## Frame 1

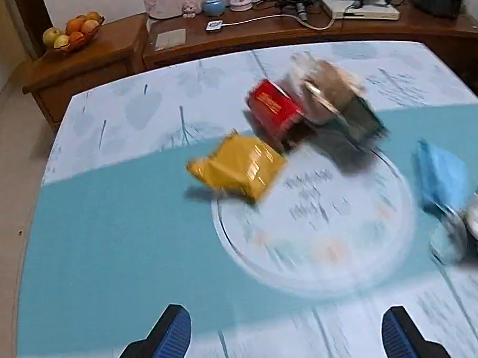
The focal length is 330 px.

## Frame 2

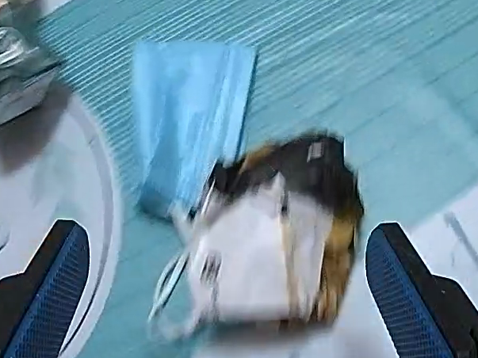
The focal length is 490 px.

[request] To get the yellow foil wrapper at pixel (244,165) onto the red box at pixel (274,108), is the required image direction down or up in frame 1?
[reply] up
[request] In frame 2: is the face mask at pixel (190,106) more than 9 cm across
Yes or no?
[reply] no
